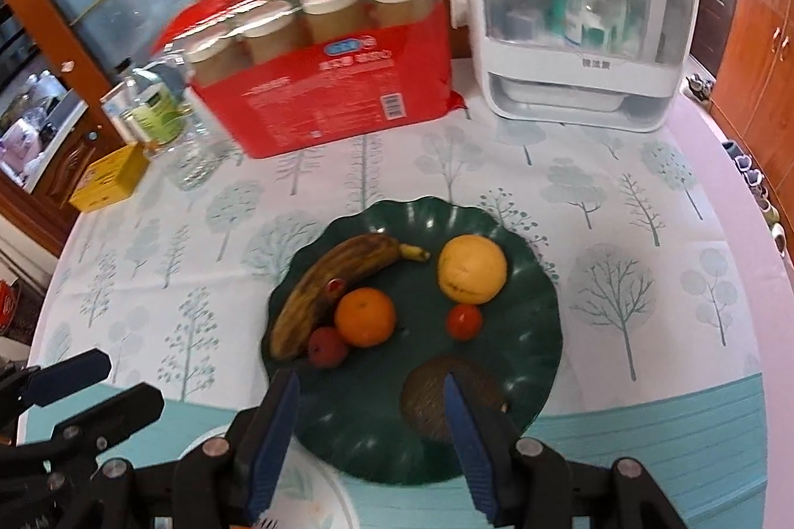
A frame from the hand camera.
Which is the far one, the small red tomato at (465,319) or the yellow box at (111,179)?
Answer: yellow box
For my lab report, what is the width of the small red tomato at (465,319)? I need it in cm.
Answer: 2.7
